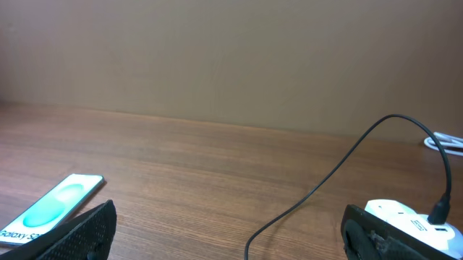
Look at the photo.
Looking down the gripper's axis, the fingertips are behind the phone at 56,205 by 196 millimeters.
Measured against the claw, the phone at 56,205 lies left.
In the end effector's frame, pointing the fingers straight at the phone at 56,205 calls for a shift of 260 millimeters left and 178 millimeters down.
